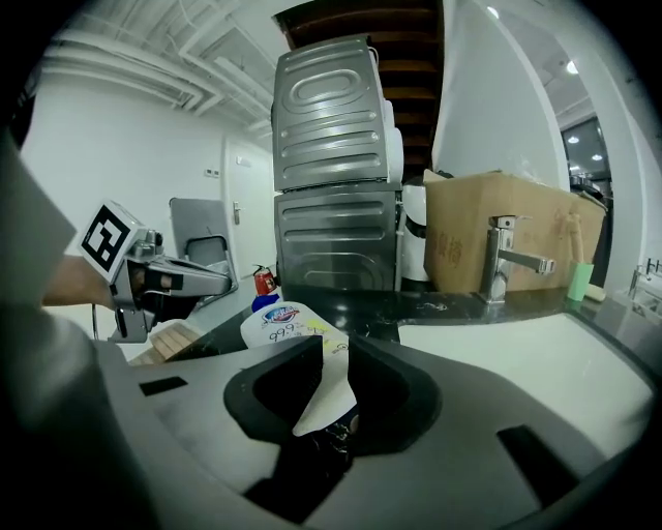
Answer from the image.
[request] Tell me how far into the scene the spot at pixel (418, 251) sits, measured from the camera. [cm] Number only.
[reply] 110.1
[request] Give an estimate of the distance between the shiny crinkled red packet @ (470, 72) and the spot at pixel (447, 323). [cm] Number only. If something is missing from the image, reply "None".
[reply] None
[request] What is the depth value of the spot at pixel (202, 207)? [cm] Number only.
[reply] 136.8
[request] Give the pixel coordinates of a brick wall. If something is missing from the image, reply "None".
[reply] None
[request] Find a cardboard box. Give the pixel, then the depth in cm. If something is missing from the image, reply "None".
[reply] (460, 230), 38.4 centimetres
